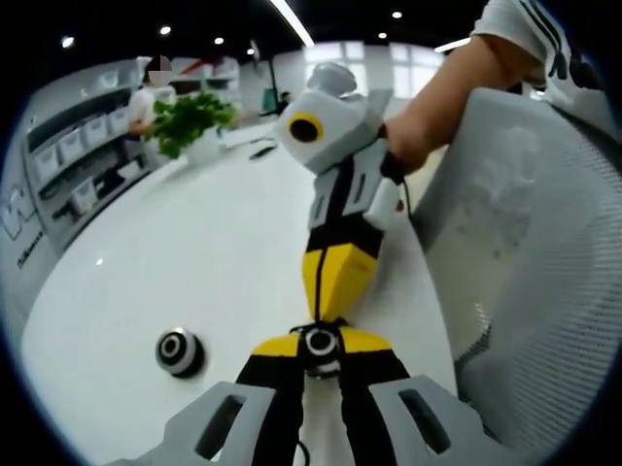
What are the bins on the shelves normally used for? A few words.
Storing and organizing items
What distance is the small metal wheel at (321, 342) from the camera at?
~0.114 m
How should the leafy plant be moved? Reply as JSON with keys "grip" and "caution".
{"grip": "hold the pot, not the leaves", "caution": "keep it upright and move slowly"}
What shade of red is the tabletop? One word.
White
